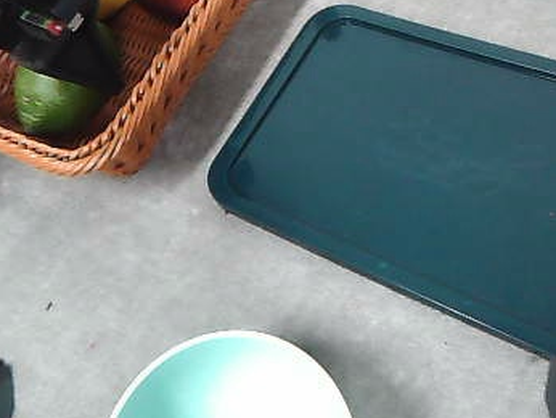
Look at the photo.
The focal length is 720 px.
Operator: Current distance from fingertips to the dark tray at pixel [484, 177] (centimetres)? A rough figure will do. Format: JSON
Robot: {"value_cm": 30}
